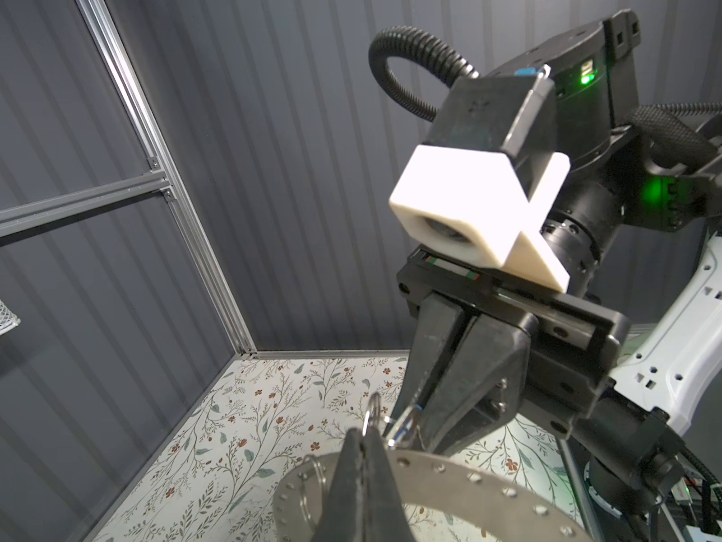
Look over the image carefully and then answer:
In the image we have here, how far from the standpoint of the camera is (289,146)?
1.976 feet

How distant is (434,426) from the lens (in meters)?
0.124

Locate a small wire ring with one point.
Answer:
[373, 407]

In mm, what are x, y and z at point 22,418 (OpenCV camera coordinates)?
(-499, 202, 447)

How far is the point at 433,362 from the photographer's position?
136 millimetres

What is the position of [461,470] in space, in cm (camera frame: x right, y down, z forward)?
(3.3, 6.1, 10.0)

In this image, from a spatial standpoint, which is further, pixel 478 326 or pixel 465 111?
pixel 478 326

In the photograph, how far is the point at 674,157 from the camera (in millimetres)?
171

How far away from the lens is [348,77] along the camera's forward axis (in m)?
0.526

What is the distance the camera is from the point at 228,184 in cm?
67.6

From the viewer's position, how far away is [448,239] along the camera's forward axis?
0.312ft

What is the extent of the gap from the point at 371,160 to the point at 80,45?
564 millimetres

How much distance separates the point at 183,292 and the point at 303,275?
0.284m

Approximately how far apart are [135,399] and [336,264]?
0.472 m

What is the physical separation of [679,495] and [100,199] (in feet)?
3.108

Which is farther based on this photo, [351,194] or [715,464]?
[351,194]

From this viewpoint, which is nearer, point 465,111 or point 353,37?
point 465,111

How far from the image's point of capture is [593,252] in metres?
0.174
